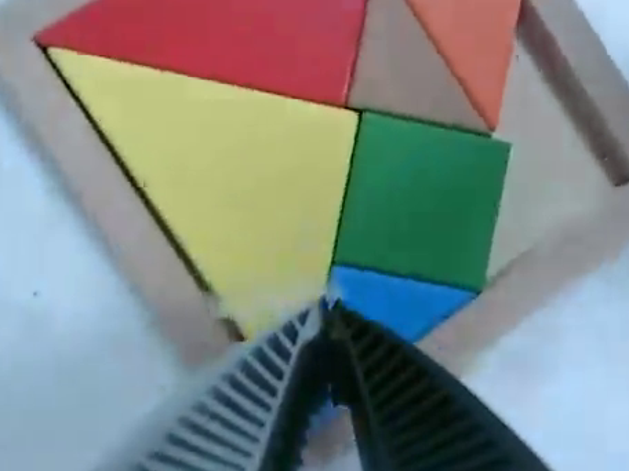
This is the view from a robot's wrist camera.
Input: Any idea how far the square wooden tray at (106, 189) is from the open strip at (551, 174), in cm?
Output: Approximately 9.7 centimetres
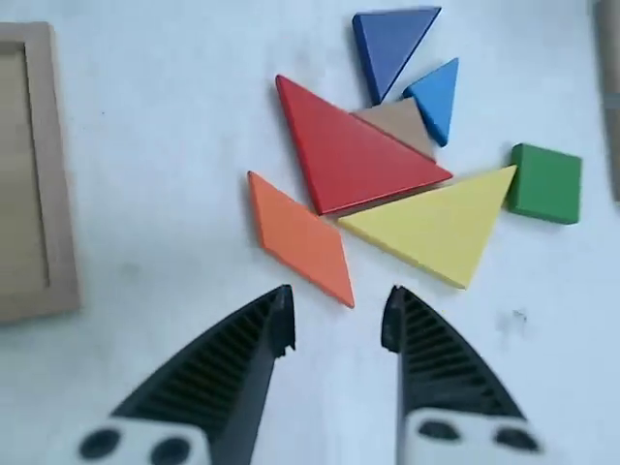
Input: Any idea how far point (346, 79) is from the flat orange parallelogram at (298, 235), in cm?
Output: Approximately 8.5 centimetres
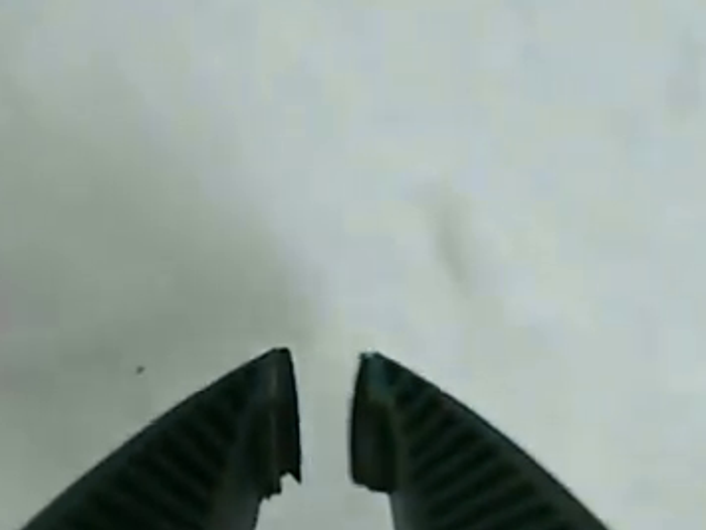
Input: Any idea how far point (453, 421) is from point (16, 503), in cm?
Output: Approximately 8.8 centimetres
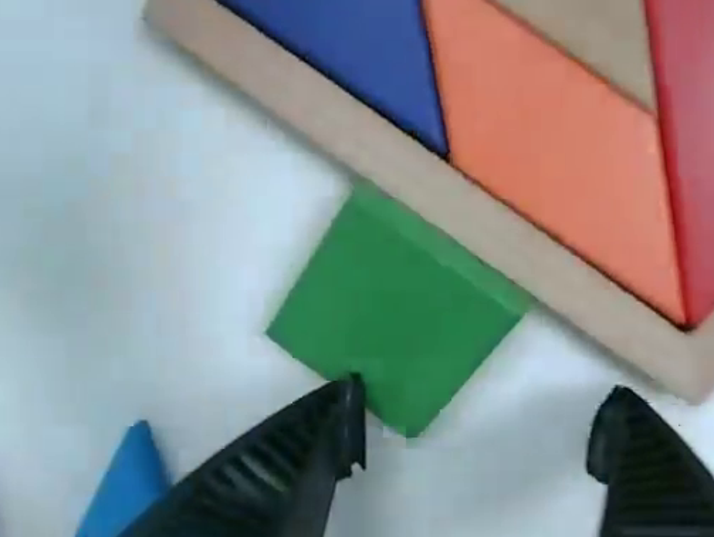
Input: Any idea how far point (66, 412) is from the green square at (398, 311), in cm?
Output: Approximately 7.7 centimetres
